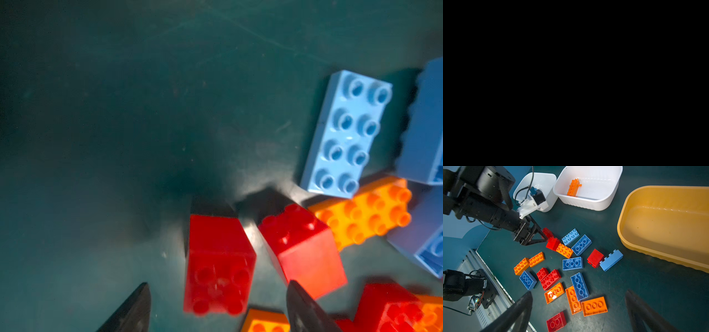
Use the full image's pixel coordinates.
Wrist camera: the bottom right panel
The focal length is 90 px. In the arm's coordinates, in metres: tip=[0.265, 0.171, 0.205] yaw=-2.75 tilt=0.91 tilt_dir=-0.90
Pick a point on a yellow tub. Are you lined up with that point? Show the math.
Yellow tub: at (658, 223)
Going straight down, the gripper lands at: (598, 292)
Offset right in the image: about 0.186 m
Offset up in the image: about 0.169 m
Image right, in the arm's axes = (cos(yaw), sin(yaw)) = (cos(-2.75), sin(-2.75)) = (-0.924, -0.382)
Image up, in the arm's axes = (-sin(yaw), cos(yaw)) = (0.382, -0.924)
Move = offset right * image right + offset up * image up = 0.186 * (-0.924, -0.382) + 0.169 * (0.382, -0.924) = (-0.107, -0.227) m
Target = tip + move = (0.265, 0.171) + (-0.107, -0.227) = (0.158, -0.056) m
Distance to move = sqrt((-0.107)^2 + (-0.227)^2) = 0.251 m
Lined up (within 0.02 m)? 0.251 >= 0.02, so no
